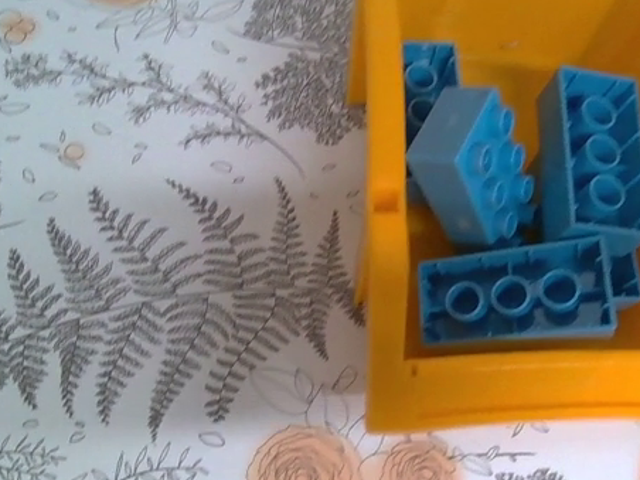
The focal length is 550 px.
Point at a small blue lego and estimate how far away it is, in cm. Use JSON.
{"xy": [465, 160], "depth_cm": 16.9}
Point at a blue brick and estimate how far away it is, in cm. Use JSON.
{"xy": [593, 160], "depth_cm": 18.8}
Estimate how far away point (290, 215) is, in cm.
22.4
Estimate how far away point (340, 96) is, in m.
0.242
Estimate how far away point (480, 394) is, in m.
0.174
